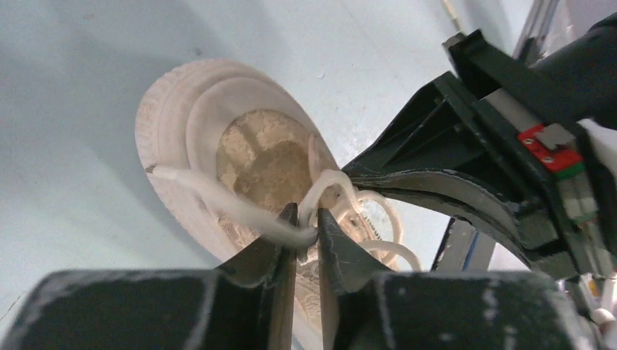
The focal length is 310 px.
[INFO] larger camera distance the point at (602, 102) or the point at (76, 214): The point at (76, 214)
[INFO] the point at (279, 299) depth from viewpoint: 70 millimetres
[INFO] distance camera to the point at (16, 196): 140 millimetres
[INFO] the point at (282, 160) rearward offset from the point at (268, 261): 86 millimetres
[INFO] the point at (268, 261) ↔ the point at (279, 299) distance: 15 millimetres
